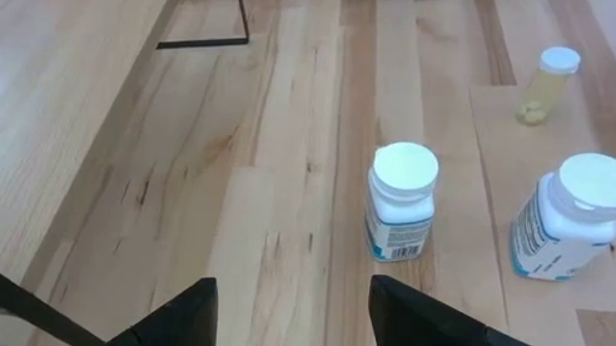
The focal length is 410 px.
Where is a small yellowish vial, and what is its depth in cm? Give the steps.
Position in the image: (559, 64)
Opposite edges: (528, 124), (566, 48)
Apparent size = sqrt((566 - 528)**2 + (124 - 48)**2) = 85 px
True size ~ 6.5 cm
Depth = focal length * true size / apparent size = 410 * 6.5 / 85 = 31.4 cm
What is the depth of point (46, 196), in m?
0.198
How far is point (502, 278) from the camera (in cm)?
28.6
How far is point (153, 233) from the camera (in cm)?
35.6
